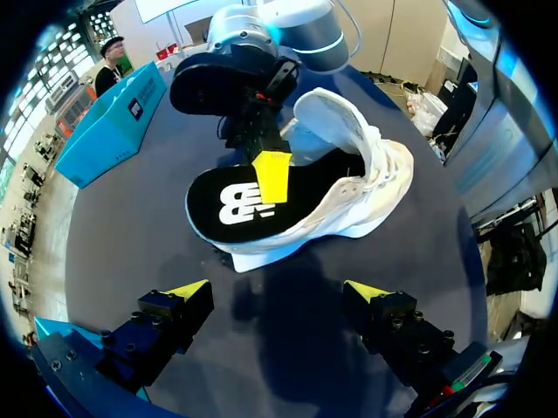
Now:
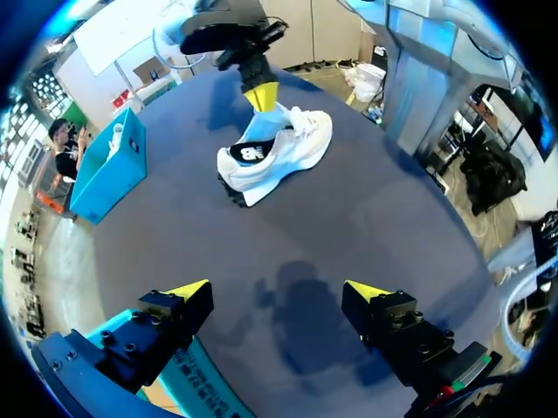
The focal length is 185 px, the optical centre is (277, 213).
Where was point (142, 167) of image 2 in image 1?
[136, 140]
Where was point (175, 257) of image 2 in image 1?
[133, 287]
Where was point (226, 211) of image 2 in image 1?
[206, 260]
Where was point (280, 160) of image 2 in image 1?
[317, 228]
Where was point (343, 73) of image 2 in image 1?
[406, 96]
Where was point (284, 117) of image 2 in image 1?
[349, 138]
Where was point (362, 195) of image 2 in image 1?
hidden
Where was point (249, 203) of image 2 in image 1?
[240, 268]
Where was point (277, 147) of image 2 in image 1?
[320, 208]
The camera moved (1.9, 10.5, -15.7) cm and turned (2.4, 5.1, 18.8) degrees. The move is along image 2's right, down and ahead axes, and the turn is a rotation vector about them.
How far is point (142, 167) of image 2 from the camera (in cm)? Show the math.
Match in image 1: (136, 140)
Lens distortion: too large to triangulate
Depth by eye ≈ 45.2 cm
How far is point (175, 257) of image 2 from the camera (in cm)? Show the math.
Match in image 1: (133, 287)
Lens distortion: too large to triangulate
Depth by eye ≈ 34.3 cm
